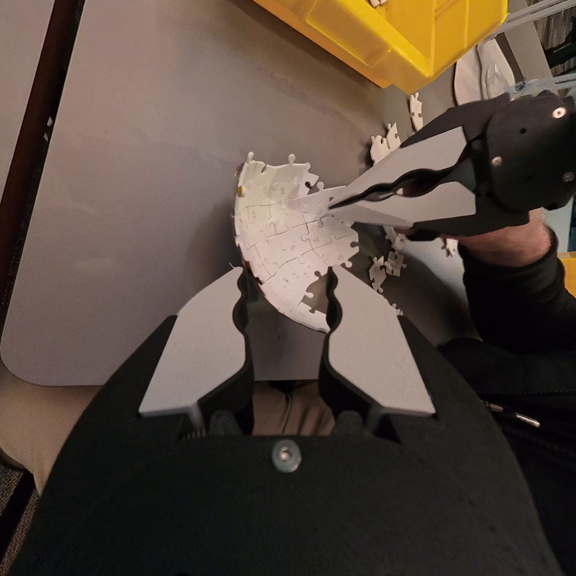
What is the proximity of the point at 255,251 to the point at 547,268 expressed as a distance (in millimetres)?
288

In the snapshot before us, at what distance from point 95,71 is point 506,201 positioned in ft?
0.87

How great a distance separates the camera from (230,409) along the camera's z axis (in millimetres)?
71

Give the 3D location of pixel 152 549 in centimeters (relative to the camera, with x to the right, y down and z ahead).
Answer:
(-2.1, 4.1, 3.8)

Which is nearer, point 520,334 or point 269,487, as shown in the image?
point 269,487

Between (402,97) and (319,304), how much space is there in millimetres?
272

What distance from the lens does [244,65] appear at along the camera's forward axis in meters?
0.18

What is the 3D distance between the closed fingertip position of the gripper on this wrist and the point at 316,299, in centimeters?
9.6

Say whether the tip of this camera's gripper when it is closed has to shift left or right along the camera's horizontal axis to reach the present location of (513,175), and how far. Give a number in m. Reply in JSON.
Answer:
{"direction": "right", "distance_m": 0.149}

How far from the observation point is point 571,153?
153 mm

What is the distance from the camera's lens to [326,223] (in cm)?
21.1

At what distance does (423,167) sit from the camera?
174 mm

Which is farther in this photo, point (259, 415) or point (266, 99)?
point (259, 415)

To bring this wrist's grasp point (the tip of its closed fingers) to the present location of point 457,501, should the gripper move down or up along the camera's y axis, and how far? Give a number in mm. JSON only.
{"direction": "down", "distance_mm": 48}

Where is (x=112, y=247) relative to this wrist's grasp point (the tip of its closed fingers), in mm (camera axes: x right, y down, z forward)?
(-106, -14, 3)

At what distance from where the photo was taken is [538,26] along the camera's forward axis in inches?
98.60

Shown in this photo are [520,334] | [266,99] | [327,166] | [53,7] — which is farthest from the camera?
[520,334]

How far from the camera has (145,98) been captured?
0.15 m

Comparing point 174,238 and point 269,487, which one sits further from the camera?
point 174,238

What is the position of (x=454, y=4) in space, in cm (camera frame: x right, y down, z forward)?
(14.6, -25.0, 21.3)

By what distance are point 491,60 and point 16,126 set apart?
61.1cm

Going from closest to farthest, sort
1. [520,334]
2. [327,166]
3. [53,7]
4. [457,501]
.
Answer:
[457,501] < [53,7] < [327,166] < [520,334]

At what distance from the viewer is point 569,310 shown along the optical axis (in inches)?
10.77

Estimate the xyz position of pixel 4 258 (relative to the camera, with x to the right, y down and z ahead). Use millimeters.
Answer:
(-157, -17, 134)

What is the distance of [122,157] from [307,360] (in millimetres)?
208

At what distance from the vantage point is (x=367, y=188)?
183 mm

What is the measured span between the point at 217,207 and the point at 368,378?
158mm
